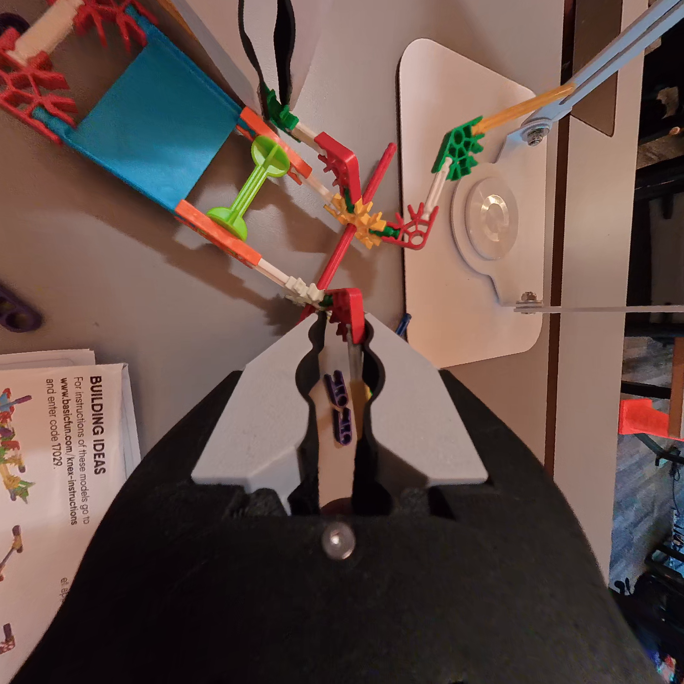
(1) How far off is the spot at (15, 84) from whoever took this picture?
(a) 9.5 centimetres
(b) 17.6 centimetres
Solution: (a) 9.5 centimetres
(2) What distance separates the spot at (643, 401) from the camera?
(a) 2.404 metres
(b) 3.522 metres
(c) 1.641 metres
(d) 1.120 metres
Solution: (a) 2.404 metres
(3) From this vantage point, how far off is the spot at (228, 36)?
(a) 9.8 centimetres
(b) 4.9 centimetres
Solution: (a) 9.8 centimetres
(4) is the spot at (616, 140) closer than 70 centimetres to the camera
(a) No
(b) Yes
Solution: (b) Yes
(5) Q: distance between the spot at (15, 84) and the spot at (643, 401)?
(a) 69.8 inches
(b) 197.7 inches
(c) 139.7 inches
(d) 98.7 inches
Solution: (c) 139.7 inches
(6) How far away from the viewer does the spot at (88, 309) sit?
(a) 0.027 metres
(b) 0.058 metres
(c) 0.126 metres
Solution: (c) 0.126 metres
